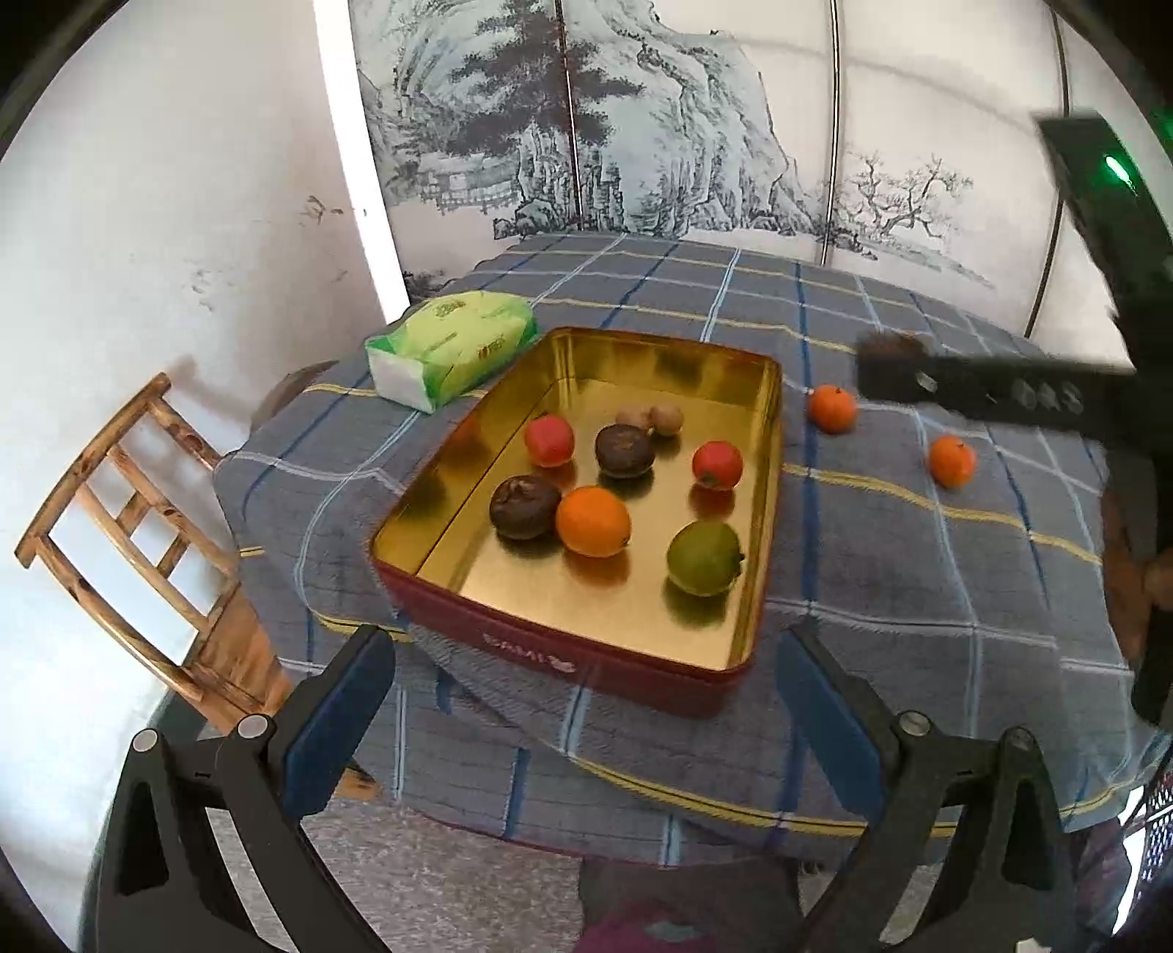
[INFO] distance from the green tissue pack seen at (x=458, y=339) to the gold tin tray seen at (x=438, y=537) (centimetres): 17
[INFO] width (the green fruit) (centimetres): 4
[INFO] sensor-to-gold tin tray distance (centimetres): 25
